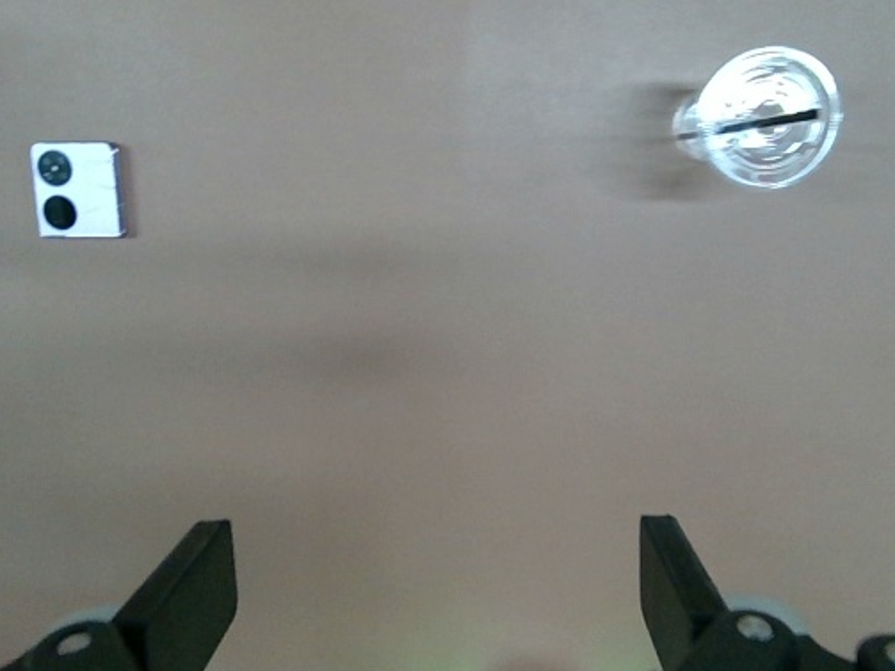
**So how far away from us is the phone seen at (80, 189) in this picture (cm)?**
61.5 cm

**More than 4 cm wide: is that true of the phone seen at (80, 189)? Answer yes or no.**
yes

